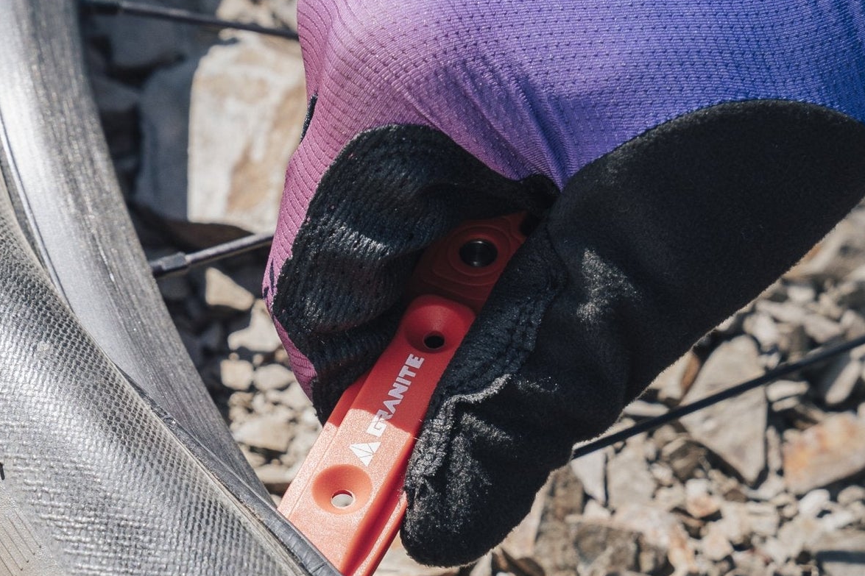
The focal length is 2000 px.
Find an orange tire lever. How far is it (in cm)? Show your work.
Location: (394, 404)
Endpoints: (322, 553), (485, 221)
Size in pixels = √((485 − 322)² + (553 − 221)²) = 370 px
Real size ≈ 7.8 cm
Depth = focal length × real size ÷ size in pixels = 2000 × 7.8 ÷ 370 = 42.2 cm
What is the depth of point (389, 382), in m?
0.424
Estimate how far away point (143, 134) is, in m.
0.567
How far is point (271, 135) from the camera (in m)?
0.572
